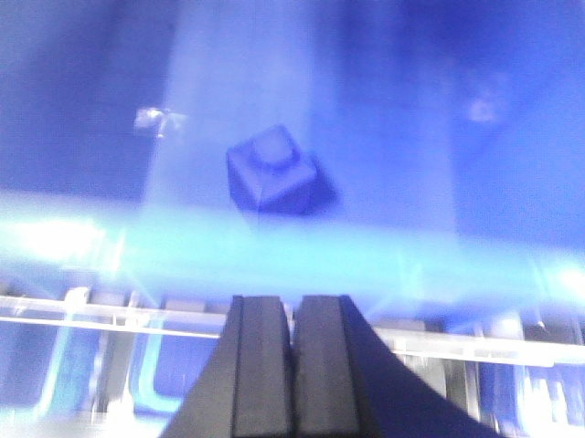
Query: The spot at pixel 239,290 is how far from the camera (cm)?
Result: about 24.4 centimetres
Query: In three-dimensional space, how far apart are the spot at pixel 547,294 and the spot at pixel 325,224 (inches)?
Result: about 7.6 inches
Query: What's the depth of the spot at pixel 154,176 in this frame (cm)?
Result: about 35.9 centimetres
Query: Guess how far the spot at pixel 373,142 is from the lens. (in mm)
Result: about 393 millimetres
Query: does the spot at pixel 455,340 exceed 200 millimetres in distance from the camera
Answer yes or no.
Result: yes
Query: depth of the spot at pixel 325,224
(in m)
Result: about 0.358 metres
